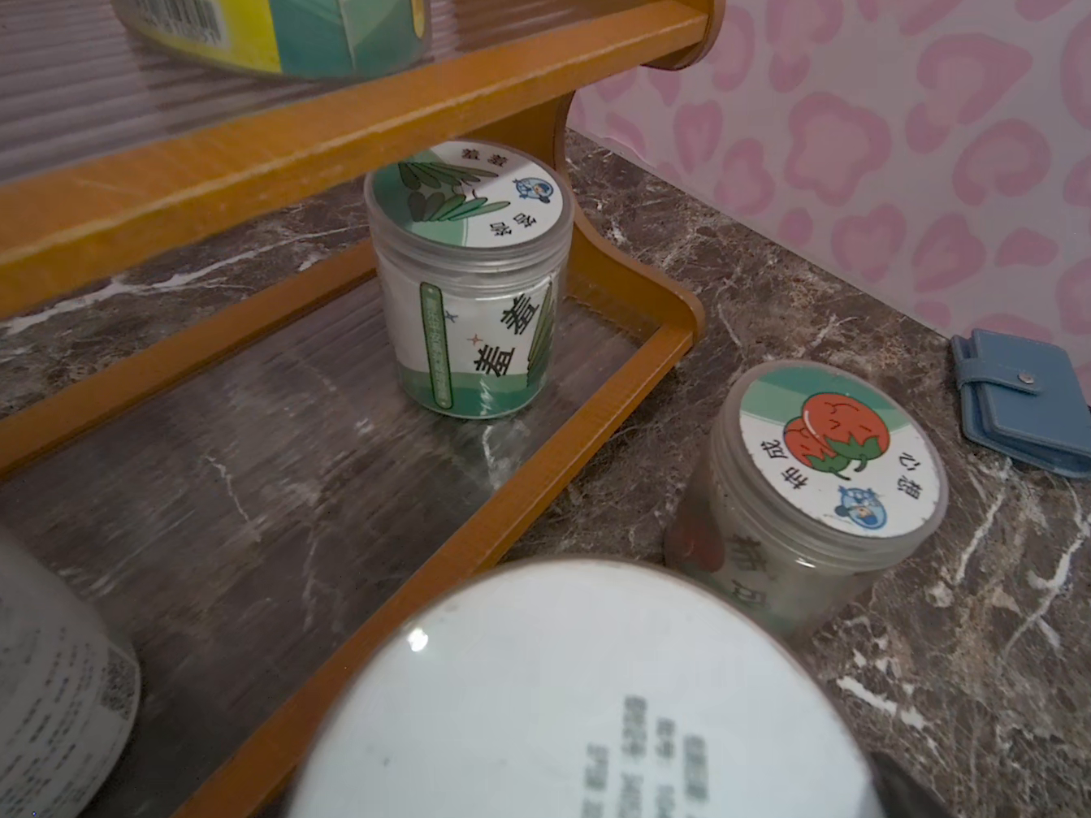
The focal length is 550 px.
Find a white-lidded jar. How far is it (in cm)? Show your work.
Pixel: (468, 206)
Endpoints: (384, 293), (565, 263)
Apparent span = √((565 − 384)² + (293 − 263)²) = 183 px
Physical span ≈ 7.3 cm
Distance from the camera = focal length × physical span ÷ apparent span = 550 × 7.3 ÷ 183 = 21.9 cm
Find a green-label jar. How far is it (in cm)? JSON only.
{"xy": [815, 498], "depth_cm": 18.3}
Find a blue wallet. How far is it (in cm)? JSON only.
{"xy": [1026, 409], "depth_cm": 34.9}
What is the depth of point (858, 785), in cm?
7.5
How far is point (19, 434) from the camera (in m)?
0.223
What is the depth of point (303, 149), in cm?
11.5
